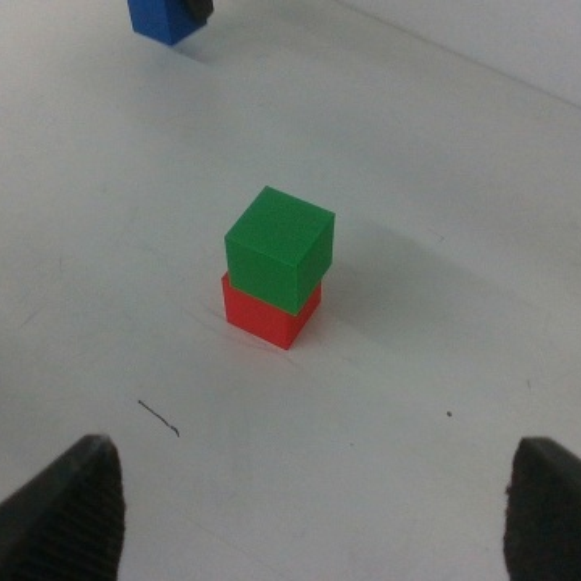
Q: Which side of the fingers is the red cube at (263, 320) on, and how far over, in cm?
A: Left 1.7 cm.
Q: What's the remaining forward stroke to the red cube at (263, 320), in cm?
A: 35.9 cm.
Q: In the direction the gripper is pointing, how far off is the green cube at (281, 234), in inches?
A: 12.9 in.
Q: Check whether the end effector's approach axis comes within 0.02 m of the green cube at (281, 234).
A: No.
